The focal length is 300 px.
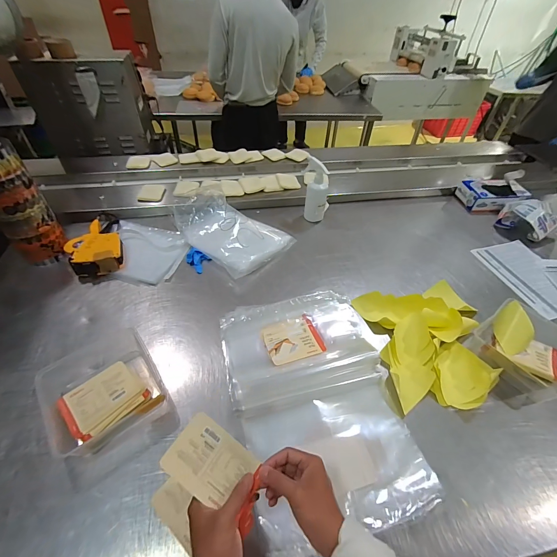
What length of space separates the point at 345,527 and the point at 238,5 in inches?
67.94

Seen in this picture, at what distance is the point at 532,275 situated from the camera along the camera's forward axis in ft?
3.013

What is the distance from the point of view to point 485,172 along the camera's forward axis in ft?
4.203

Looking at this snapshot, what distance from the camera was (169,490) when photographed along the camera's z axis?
50.3 centimetres

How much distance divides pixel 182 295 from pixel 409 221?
86.6 cm

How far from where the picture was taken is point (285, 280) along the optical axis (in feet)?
2.845

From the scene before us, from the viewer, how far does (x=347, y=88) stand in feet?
7.200

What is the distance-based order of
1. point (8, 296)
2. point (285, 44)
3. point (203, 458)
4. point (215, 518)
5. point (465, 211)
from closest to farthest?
point (215, 518) < point (203, 458) < point (8, 296) < point (465, 211) < point (285, 44)

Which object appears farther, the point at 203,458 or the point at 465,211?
the point at 465,211

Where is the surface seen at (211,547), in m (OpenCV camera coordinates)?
(-0.077, 0.311, 0.344)

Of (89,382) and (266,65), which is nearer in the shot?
(89,382)

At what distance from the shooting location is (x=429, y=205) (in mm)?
1191

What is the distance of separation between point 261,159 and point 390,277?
75.2 cm

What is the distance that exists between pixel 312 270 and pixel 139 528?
68.5 cm

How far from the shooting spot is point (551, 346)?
0.720 metres

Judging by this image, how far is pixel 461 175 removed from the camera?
4.374ft

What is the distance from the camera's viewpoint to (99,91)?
1136 millimetres

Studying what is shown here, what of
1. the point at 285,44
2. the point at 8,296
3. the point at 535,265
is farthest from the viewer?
the point at 285,44

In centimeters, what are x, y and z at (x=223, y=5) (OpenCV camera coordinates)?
(-23.2, -116.7, 125.1)

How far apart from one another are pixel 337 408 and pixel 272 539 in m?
0.244

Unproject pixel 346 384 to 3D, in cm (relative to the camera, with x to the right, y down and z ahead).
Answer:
(14.8, 23.3, 64.9)

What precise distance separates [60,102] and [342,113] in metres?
1.872

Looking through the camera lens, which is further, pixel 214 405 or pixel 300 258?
pixel 300 258
